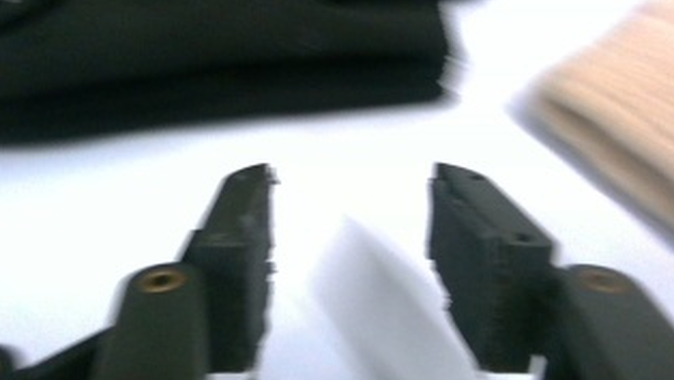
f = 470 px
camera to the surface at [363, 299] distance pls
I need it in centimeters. The depth is 13.0 centimeters.
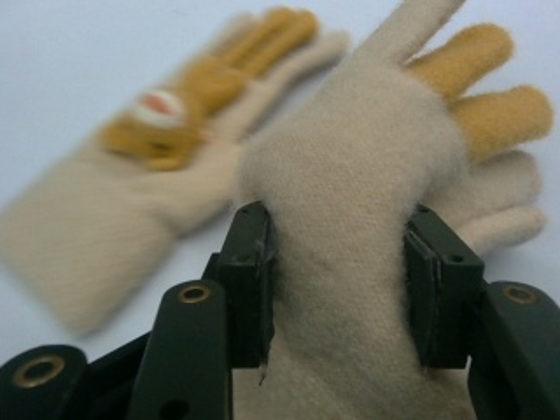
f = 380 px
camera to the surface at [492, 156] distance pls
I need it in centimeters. The depth is 13.0 centimeters.
